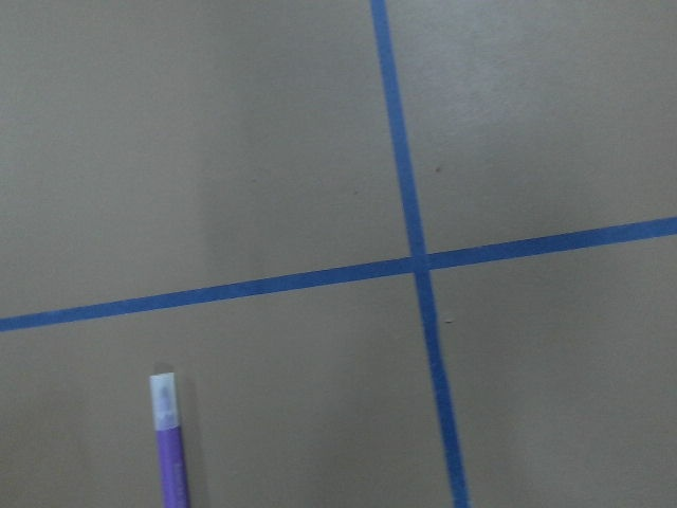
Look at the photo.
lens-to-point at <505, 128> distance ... 304 mm
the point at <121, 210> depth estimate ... 354 mm
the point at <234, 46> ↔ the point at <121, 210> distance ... 143 mm
